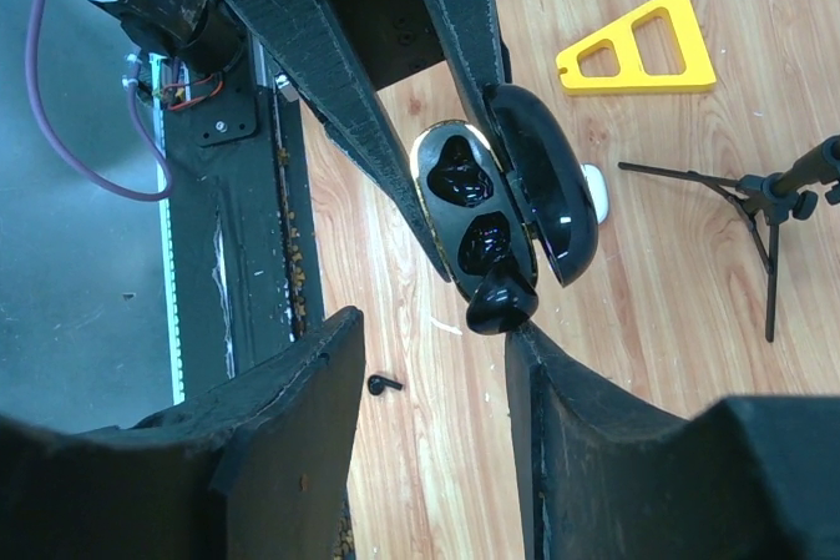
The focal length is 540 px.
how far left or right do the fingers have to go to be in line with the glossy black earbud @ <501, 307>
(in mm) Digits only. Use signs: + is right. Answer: 18
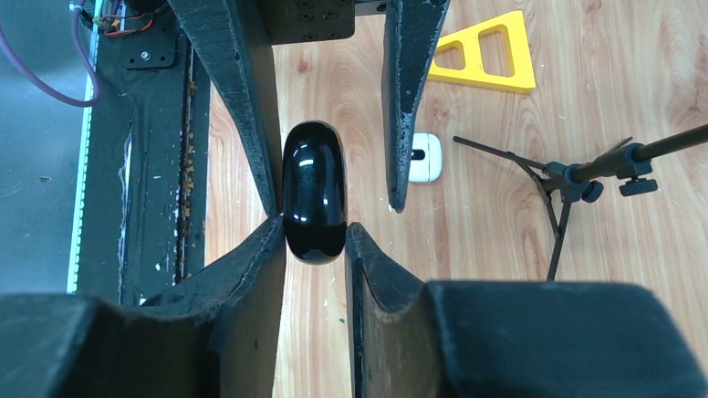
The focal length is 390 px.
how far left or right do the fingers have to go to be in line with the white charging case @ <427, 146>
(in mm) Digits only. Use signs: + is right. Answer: 109
